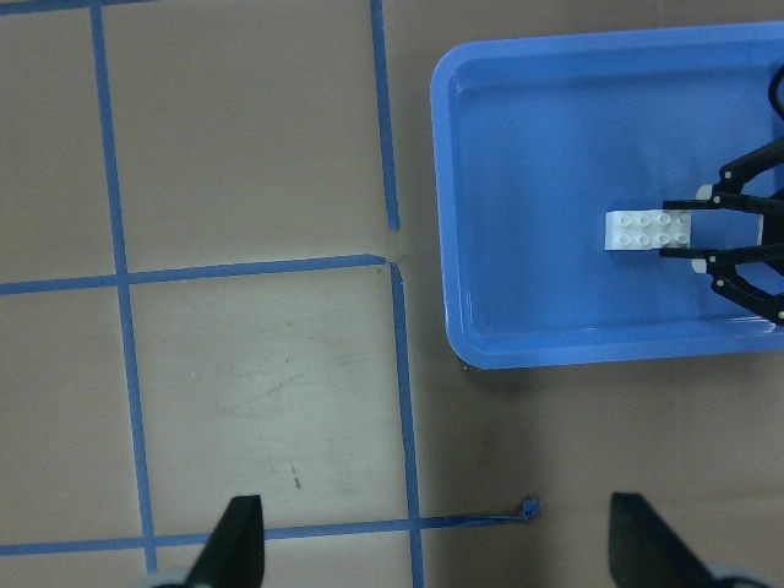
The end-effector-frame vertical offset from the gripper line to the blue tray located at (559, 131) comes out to 16.4 centimeters up.
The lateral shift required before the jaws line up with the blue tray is 12.9 centimeters right.
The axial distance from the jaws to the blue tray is 34.7 centimeters.
